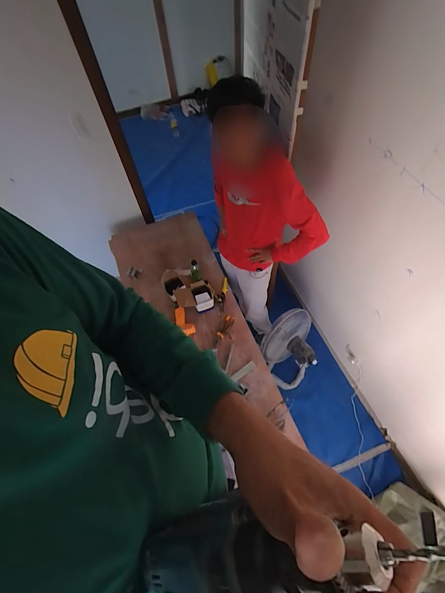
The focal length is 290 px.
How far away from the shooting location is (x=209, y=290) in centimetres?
155.3

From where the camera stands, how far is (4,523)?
16.6cm

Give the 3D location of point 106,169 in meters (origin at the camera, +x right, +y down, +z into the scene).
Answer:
(-0.745, -0.817, 1.854)

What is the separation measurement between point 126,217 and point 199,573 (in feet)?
6.783

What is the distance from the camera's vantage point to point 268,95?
1.198 metres

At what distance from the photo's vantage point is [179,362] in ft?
1.033

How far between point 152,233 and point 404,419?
72.69 inches

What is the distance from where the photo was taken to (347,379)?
74.71 inches

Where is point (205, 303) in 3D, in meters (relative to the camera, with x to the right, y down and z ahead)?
(-0.089, 0.035, 1.530)

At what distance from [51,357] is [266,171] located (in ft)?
3.264

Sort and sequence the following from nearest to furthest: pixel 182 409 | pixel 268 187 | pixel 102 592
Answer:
pixel 102 592 → pixel 182 409 → pixel 268 187

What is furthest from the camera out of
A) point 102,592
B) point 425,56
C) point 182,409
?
point 425,56

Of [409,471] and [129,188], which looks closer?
[409,471]

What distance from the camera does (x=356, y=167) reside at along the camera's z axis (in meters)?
1.365

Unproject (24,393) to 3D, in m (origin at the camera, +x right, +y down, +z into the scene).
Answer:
(-0.136, 0.066, 0.198)

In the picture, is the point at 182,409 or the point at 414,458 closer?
the point at 182,409

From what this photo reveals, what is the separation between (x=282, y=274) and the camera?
2.276m

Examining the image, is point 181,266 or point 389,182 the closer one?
point 389,182

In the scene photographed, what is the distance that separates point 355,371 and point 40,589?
191.5 cm

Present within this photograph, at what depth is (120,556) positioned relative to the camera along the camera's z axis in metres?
0.248

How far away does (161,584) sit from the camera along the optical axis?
26.2 centimetres

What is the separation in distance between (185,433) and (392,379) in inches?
64.00

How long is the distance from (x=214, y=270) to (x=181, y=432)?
4.624 ft
